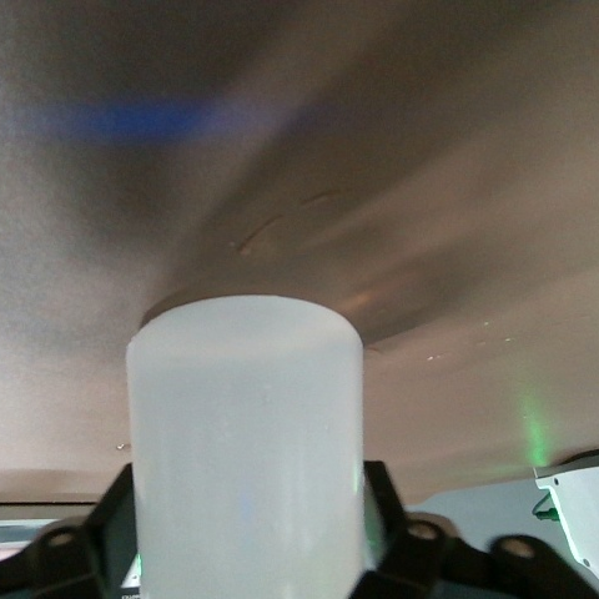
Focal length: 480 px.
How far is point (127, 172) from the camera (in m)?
0.081
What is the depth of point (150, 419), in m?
0.124
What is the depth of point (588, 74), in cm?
6.9
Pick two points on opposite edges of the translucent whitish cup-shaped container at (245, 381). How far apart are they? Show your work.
True size ≈ 6.2 cm
Edge pixels: (132, 449), (361, 446)
Apparent size = sqrt((361 - 132)^2 + (449 - 446)^2) = 229 px
